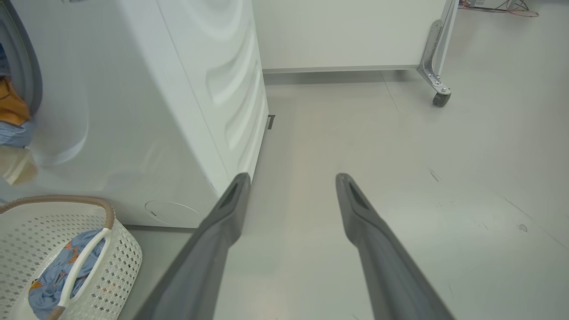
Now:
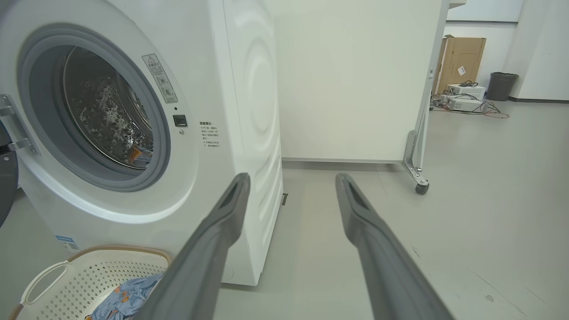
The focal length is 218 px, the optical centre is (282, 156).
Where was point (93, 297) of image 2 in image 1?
[42, 256]
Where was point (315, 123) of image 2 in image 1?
[307, 14]
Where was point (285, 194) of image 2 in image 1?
[271, 115]
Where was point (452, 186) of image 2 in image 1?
[476, 96]
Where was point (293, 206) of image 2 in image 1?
[281, 129]
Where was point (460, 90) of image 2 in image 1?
out of view
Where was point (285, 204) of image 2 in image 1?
[271, 128]
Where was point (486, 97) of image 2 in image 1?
out of view
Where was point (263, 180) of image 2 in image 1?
[229, 91]
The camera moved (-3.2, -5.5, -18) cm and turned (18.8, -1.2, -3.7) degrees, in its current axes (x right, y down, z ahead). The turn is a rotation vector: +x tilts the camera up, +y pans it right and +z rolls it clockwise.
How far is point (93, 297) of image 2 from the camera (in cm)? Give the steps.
Same point in image 1: (42, 256)
Lens distortion: too large to triangulate
Depth: about 54.0 cm
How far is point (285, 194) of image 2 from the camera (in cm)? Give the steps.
Same point in image 1: (271, 115)
Lens distortion: small
Corrected for the turn = (271, 115) rotated by (-18.8, 1.2, 3.7) degrees = (276, 187)
Shift in x = 276 - 285 = -9 px, too small to triangulate
Depth: about 94.8 cm
